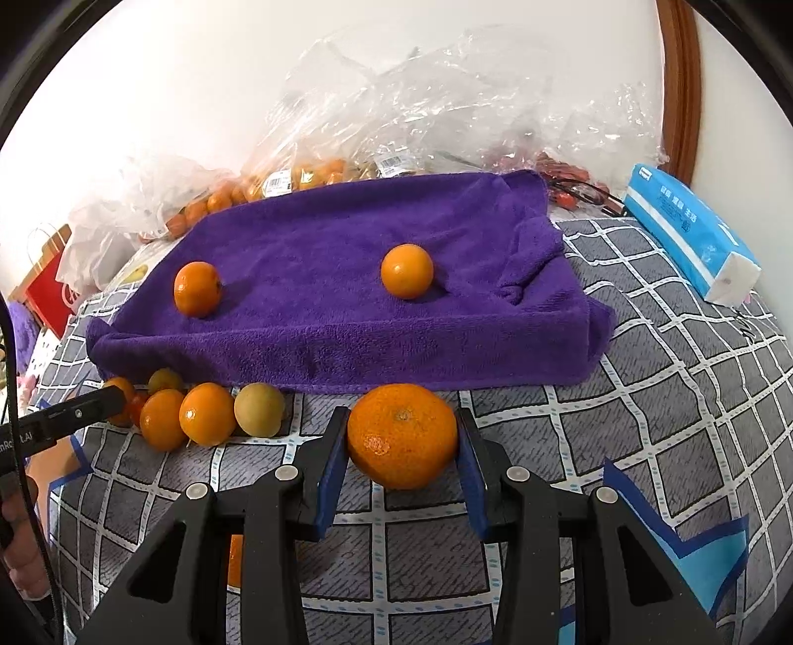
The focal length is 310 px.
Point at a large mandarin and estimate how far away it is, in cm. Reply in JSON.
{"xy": [401, 437], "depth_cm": 9.3}
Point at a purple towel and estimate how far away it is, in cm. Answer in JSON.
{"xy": [347, 277], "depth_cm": 21.1}
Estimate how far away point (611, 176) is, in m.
0.300
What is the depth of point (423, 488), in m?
0.114
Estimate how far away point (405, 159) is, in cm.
30.8
